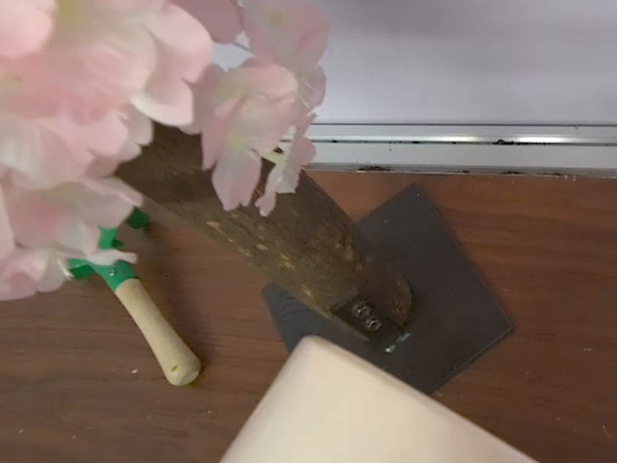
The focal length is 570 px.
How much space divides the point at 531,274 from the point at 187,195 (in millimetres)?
244

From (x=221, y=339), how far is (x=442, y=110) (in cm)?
24.0

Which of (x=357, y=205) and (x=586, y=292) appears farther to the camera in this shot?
(x=357, y=205)

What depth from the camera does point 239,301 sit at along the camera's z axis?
0.50 meters

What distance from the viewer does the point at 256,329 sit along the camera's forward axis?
0.48 meters

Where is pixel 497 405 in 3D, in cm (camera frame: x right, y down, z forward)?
(12.2, 10.8, 36.1)

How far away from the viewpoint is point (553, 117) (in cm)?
40.6

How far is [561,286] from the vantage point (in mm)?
375

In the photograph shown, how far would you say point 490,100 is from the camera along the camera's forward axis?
41.7 cm

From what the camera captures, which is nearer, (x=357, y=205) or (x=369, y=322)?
(x=369, y=322)

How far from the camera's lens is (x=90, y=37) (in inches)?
5.45

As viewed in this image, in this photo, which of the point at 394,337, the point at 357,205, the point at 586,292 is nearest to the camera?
the point at 586,292

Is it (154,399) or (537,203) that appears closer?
(537,203)

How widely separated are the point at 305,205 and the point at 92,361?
1.009 ft

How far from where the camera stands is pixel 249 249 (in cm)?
30.1

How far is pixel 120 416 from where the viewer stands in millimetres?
503

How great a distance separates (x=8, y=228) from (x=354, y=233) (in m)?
0.20

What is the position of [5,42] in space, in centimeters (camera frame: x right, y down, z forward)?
(-5.2, -3.3, 13.2)

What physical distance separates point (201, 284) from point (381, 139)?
0.18 metres

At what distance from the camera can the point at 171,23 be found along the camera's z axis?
141mm

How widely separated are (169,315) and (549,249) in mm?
312

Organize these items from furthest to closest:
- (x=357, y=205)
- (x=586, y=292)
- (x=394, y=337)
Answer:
(x=357, y=205)
(x=394, y=337)
(x=586, y=292)

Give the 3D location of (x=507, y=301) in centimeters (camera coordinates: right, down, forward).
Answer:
(14.0, 4.7, 39.1)
